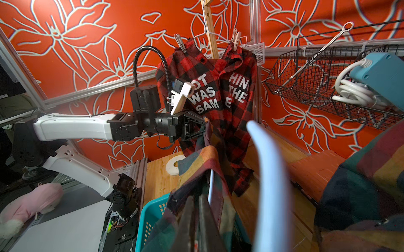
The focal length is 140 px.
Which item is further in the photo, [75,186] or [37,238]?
[75,186]

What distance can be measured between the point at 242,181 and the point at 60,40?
0.89 metres

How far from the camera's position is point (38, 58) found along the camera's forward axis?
569mm

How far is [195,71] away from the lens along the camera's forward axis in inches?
19.10

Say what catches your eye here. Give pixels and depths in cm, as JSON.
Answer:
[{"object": "pale peg", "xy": [180, 44], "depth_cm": 46.0}, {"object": "red shirt", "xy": [236, 121], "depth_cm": 58.1}, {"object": "cream peg", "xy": [235, 40], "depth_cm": 49.0}]

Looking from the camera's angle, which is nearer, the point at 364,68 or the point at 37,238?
the point at 364,68

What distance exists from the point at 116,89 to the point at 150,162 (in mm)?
399

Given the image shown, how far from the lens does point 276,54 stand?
627mm

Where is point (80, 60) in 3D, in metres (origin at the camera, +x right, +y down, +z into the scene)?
(-0.503, -0.249, 0.603)

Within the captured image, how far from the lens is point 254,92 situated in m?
0.84

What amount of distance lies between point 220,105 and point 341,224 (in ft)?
1.33

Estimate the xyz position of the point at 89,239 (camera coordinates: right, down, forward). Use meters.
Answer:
(-0.384, 0.388, 0.501)

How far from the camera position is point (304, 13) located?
48.8 centimetres

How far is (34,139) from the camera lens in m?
0.36

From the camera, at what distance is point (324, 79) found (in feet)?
1.59

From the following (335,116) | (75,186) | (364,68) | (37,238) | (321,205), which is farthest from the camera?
(75,186)

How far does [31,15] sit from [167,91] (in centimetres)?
58.1

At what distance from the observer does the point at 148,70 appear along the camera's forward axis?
67.9 centimetres
